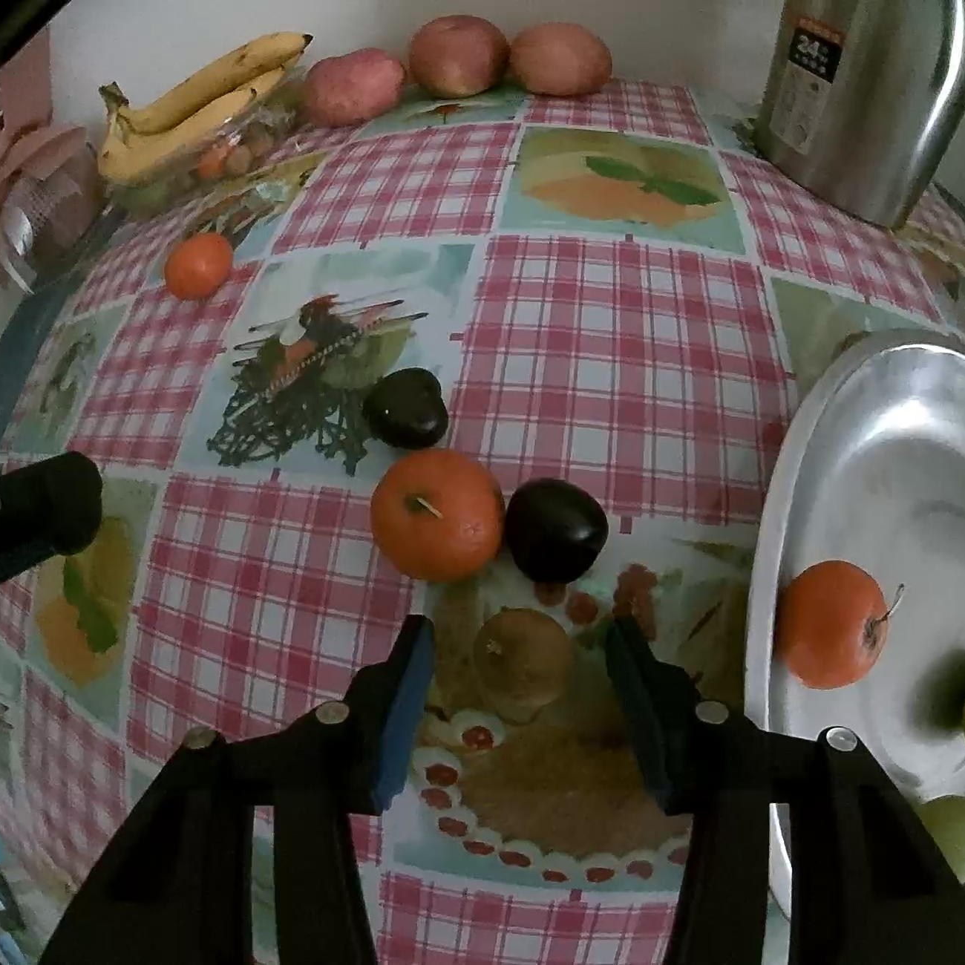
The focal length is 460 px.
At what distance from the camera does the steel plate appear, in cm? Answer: 12.9cm
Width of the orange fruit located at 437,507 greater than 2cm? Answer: Yes
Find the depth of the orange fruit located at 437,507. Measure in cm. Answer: 10.9cm
